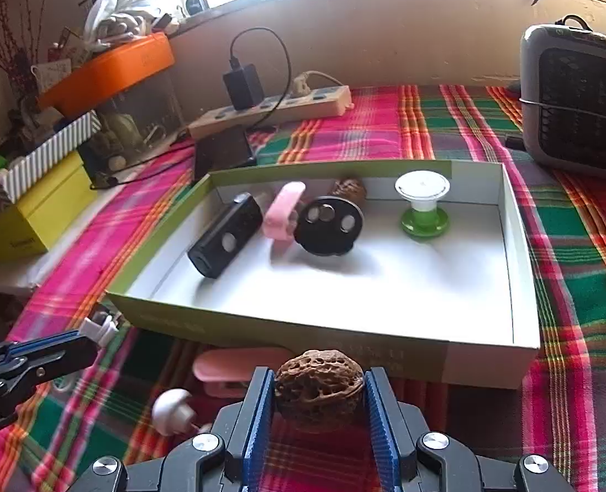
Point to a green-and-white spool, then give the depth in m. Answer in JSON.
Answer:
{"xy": [423, 210], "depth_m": 0.204}

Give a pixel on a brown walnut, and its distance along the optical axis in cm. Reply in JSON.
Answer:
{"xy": [319, 388], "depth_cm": 10.3}

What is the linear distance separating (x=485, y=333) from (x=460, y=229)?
0.270ft

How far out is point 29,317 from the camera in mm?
277

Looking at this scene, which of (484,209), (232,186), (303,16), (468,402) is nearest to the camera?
(468,402)

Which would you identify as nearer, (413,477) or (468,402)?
(413,477)

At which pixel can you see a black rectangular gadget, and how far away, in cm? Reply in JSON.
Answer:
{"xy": [225, 242], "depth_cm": 23.2}

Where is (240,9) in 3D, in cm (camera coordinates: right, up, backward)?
(-11.7, 44.4, -51.2)

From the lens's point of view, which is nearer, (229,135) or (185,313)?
(185,313)

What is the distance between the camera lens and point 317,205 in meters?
0.227

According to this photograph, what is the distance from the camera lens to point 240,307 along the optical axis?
0.667ft

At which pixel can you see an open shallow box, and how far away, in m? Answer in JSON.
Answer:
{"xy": [483, 354], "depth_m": 0.112}

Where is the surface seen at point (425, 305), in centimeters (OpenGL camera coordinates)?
(6.5, -3.1, -17.0)

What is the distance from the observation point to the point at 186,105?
64.5 cm

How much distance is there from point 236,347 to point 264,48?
1.854ft

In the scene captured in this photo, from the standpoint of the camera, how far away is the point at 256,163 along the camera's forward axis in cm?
36.5

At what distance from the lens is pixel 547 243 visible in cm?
18.2

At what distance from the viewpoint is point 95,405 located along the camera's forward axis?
173mm

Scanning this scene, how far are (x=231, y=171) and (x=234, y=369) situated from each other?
7.28 inches

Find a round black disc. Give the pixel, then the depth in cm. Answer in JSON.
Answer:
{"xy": [328, 226], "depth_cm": 21.7}

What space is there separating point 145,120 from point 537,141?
0.612 meters

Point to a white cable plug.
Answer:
[100, 329]

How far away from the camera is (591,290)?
14.4 centimetres
